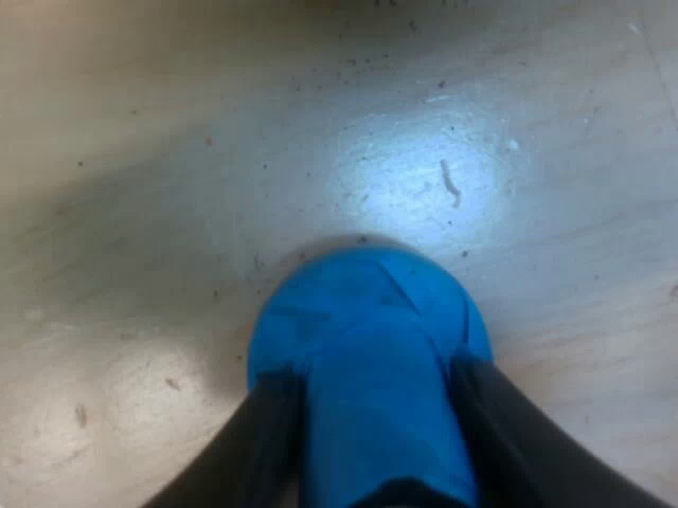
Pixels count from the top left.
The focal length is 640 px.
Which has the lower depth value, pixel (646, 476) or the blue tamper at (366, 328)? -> blue tamper at (366, 328)
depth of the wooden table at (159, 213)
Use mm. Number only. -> 130
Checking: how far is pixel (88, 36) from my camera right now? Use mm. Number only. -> 121
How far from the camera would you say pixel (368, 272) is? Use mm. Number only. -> 126
